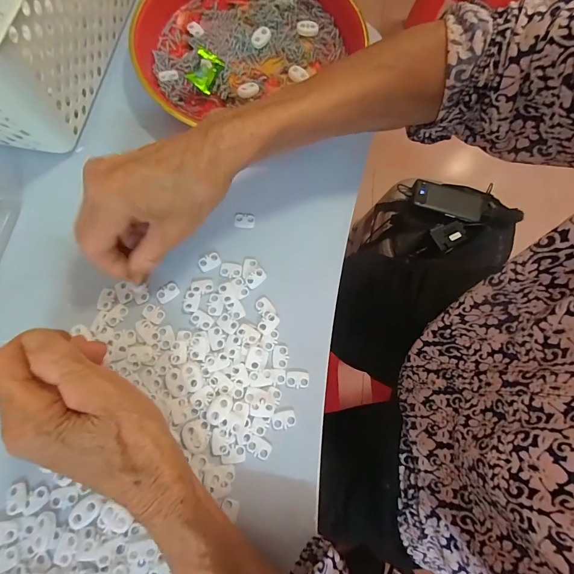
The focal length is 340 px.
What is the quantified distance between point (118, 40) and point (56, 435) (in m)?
0.363

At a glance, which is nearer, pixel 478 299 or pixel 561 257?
pixel 561 257

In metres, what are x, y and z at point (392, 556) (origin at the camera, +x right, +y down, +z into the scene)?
(0.120, 0.305, 0.386)

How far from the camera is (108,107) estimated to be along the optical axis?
334mm

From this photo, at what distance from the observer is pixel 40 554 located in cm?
22.5

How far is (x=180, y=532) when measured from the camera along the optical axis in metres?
0.184

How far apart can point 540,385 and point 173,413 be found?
262mm

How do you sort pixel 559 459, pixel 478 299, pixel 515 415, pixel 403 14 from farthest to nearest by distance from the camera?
pixel 403 14
pixel 478 299
pixel 515 415
pixel 559 459

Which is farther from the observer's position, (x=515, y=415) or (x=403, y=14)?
(x=403, y=14)

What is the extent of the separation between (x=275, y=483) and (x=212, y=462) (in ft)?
0.158

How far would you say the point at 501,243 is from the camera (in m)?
0.716

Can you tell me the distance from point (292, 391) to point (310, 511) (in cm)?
8.3

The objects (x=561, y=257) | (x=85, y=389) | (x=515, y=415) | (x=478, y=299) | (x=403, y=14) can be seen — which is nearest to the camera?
(x=85, y=389)

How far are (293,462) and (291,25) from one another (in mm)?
420

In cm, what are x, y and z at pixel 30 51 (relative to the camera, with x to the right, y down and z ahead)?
(-17.6, -16.1, 23.4)

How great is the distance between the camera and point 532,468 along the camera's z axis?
8.72 inches

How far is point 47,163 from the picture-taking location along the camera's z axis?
0.303m

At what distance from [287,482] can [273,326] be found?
114 millimetres

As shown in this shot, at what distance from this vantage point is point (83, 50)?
299 millimetres

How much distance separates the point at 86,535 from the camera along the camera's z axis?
0.744 ft

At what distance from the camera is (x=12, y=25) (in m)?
0.219

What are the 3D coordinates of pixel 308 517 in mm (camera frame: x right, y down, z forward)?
(15, 164, 242)
